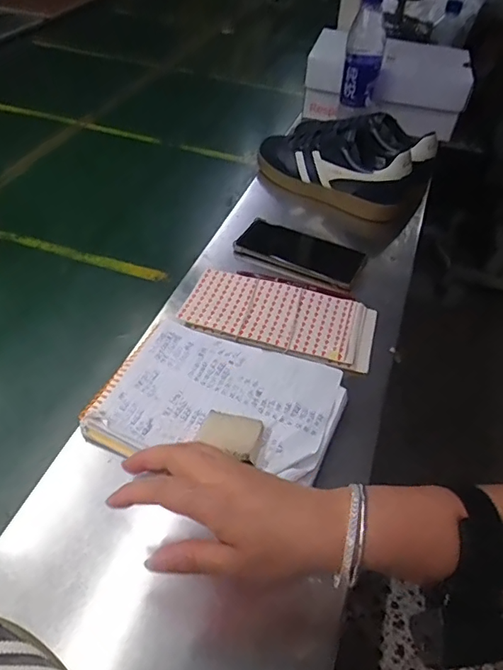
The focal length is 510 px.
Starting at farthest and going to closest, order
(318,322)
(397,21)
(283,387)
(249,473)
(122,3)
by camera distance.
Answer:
(122,3)
(397,21)
(318,322)
(283,387)
(249,473)

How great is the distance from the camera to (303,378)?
504 mm

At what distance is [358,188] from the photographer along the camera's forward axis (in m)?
0.713

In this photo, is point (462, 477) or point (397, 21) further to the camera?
point (462, 477)

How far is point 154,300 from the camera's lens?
609 mm

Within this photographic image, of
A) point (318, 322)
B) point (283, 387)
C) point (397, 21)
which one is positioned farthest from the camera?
point (397, 21)

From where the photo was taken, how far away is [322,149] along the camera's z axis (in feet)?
2.353

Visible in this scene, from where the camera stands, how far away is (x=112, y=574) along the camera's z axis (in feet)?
2.121

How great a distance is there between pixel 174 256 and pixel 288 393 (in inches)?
11.86

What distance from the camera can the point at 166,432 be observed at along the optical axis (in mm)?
457

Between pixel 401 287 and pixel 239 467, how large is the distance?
1.330 feet

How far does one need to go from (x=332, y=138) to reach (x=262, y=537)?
579mm

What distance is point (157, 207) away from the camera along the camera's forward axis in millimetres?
807

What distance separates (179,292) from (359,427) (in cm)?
26.4

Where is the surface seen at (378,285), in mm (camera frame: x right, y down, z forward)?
(164, -64, 652)

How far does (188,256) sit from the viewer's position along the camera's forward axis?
0.681 metres

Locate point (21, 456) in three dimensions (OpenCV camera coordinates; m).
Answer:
(-0.215, 0.114, 0.474)

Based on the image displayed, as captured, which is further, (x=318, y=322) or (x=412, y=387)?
(x=412, y=387)

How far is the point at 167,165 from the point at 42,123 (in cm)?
27.2

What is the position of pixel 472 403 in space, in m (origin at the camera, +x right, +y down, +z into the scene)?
(0.647, 0.200, 1.482)

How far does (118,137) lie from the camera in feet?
3.006

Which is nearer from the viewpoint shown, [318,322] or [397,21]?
[318,322]

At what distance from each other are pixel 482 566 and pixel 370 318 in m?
0.315
